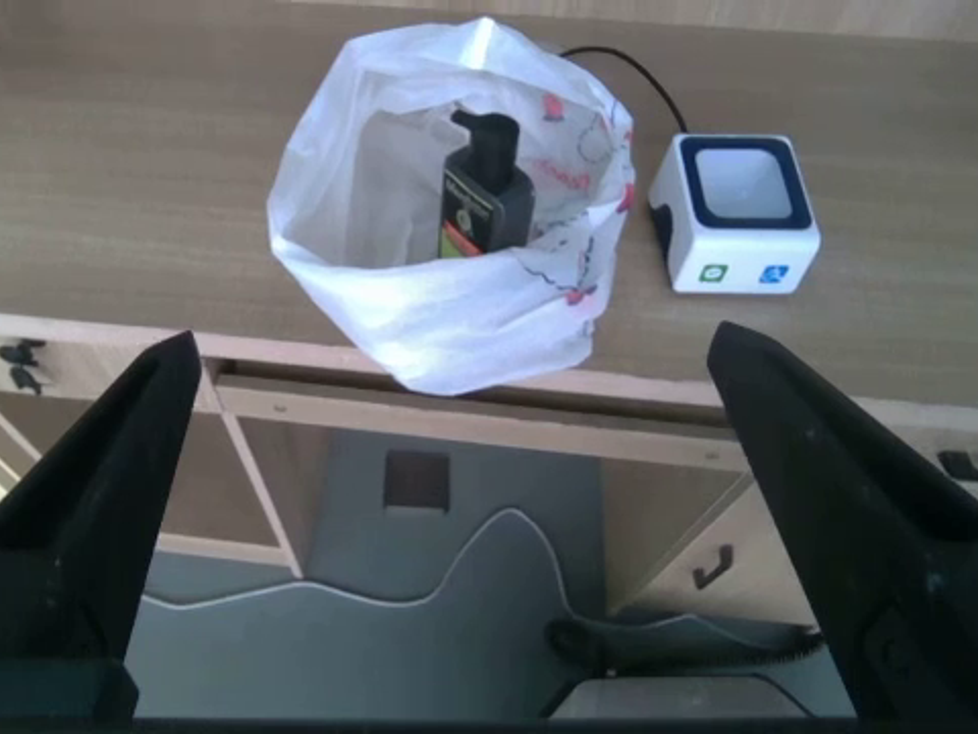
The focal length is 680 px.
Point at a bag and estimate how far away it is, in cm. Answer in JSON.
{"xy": [473, 323], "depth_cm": 42.9}
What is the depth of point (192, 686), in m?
1.03
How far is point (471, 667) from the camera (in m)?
1.03
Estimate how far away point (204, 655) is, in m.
1.05
